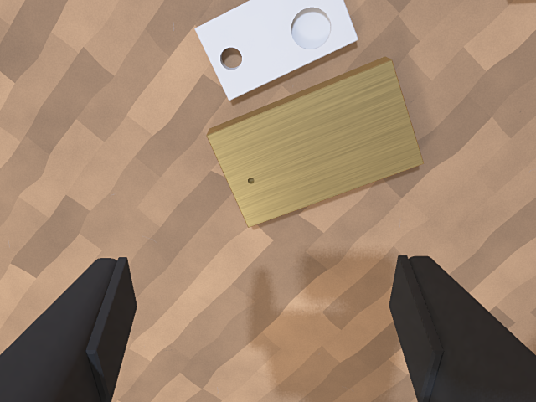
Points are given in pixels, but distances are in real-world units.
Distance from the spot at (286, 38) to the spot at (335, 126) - 0.06 m
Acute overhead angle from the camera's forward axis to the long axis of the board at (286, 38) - 66 deg
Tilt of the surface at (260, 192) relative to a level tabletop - 0 deg
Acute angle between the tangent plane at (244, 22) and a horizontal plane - 0 deg
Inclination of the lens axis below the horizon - 69 deg
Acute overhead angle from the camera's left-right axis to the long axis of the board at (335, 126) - 22 deg
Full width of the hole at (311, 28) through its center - 0.02 m
